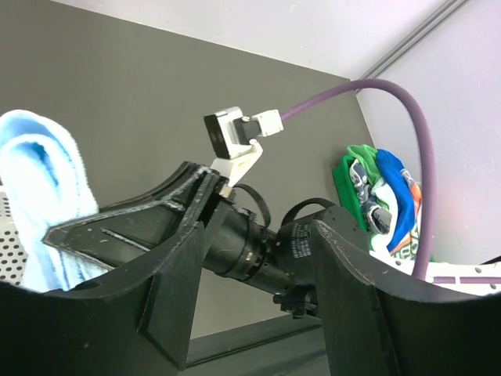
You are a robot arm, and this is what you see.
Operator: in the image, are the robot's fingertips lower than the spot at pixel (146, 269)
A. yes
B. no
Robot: B
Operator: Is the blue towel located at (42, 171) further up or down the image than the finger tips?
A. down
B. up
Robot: B
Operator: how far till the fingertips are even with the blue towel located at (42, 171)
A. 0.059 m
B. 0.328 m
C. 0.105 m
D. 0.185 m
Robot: A
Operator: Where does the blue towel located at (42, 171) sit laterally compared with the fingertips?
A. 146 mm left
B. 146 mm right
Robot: A
